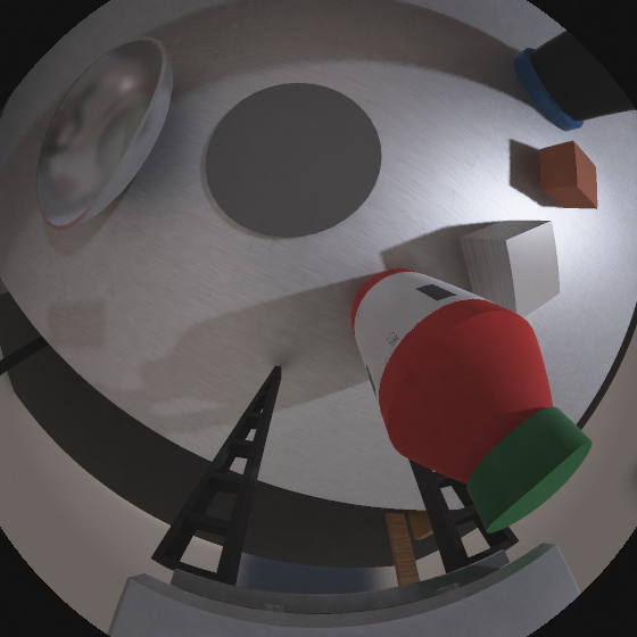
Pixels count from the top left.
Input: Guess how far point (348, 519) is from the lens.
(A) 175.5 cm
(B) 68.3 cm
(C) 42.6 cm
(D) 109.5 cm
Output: A
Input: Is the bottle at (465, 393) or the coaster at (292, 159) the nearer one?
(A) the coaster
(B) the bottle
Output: B
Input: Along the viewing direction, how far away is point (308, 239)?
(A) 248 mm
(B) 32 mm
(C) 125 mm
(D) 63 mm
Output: C
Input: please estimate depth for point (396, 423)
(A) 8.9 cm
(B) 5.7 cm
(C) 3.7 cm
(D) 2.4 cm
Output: B
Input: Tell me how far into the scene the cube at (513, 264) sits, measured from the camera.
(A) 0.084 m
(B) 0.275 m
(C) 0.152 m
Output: A
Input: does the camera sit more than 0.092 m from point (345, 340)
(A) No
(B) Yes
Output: B
